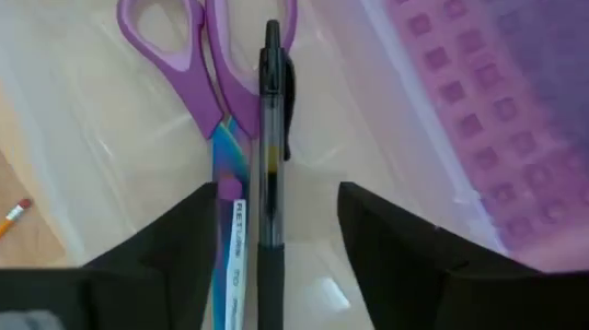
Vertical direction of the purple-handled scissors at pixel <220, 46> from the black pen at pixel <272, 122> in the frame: up
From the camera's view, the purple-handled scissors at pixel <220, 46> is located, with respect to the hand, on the left.
